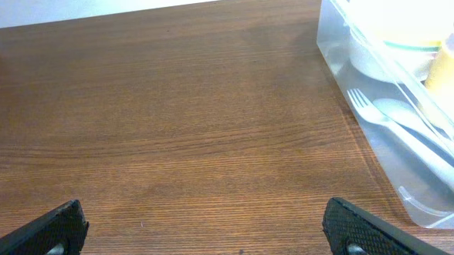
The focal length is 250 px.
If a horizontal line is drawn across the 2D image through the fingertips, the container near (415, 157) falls above it.
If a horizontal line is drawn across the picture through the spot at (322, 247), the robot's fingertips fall above it.
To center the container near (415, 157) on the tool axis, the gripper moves 6.3 inches to the right and 1.4 inches down.
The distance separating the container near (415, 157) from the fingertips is 7.3 inches.
